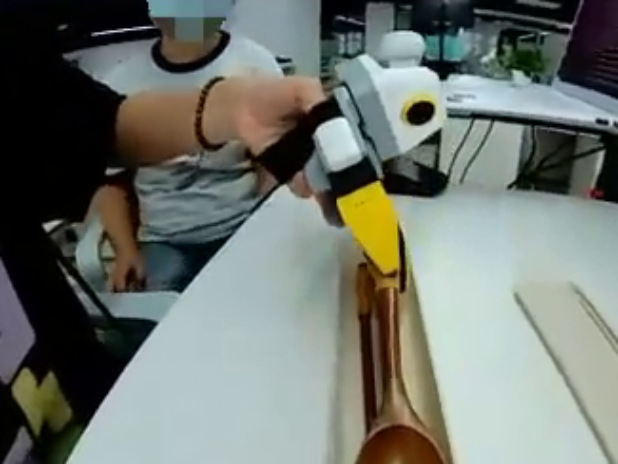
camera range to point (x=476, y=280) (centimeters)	28.7
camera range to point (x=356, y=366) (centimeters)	21.7
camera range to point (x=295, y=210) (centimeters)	44.6
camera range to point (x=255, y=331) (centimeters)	25.9
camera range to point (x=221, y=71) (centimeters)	61.9
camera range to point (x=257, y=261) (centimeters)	34.8
